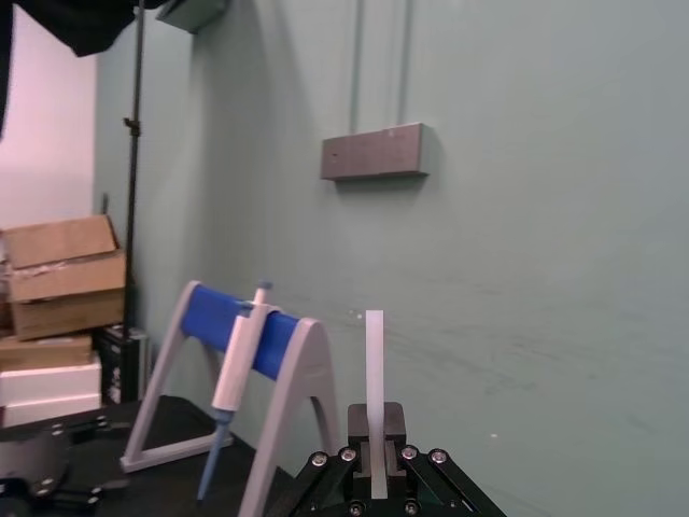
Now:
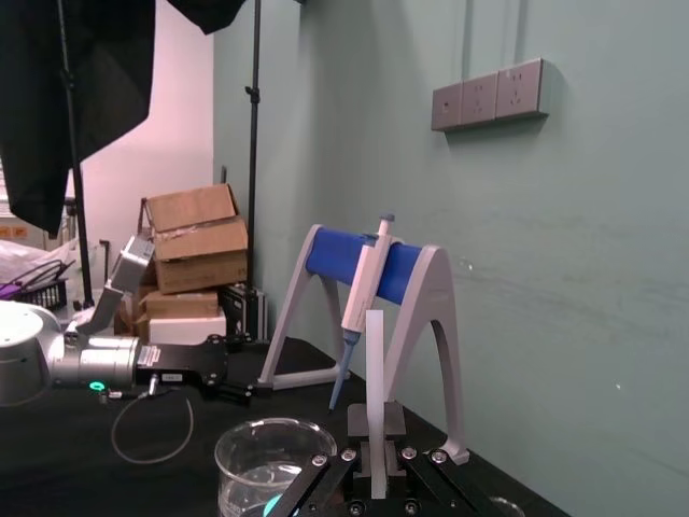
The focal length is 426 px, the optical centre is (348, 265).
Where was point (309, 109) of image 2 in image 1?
[199, 143]
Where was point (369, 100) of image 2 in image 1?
[261, 142]
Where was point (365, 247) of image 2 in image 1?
[239, 317]
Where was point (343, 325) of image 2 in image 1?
[214, 403]
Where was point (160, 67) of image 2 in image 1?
[28, 79]
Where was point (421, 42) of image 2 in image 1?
[312, 91]
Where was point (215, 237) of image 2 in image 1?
[90, 274]
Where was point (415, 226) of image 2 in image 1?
[305, 273]
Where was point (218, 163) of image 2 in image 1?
[98, 188]
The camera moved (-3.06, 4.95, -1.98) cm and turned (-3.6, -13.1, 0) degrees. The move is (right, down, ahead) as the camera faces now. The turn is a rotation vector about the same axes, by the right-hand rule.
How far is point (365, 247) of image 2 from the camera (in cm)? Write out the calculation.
In image 1: (239, 317)
Lens distortion: small
With the camera's turn undone = (239, 317) rotated by (3.6, 13.1, 0) degrees = (339, 289)
Shift in y = 289 - 247 = 42 px
Pixels from centre = 289 - 265 = 24 px
Depth = (focal length * move down - pixels from centre * move ahead) / shift = (426 * 4.95 - 24 * (-1.98)) / 42 = (2108.7 - (-47.52)) / 42 = 2156.22 / 42 = 51.3 cm
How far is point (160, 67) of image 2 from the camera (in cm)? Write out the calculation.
In image 1: (28, 79)
Lens distortion: small
With the camera's turn undone = (28, 79) rotated by (3.6, 13.1, 0) degrees = (154, 73)
Shift in x = 154 - 160 = -6 px, too small to triangulate
Depth by eye ~ 247.2 cm
